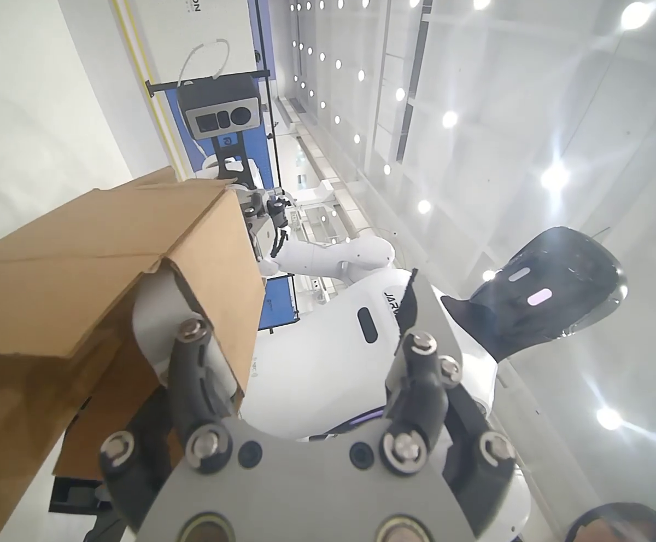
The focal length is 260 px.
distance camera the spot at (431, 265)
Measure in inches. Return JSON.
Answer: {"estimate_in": 220.2}
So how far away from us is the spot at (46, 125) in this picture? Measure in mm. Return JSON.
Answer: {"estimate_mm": 330}
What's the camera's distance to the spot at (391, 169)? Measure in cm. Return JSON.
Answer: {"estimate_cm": 597.4}
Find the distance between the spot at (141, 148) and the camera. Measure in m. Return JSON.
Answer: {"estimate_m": 1.997}
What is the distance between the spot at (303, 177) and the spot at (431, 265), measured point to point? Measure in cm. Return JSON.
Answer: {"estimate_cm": 400.0}
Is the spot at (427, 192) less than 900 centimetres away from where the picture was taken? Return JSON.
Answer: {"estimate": true}
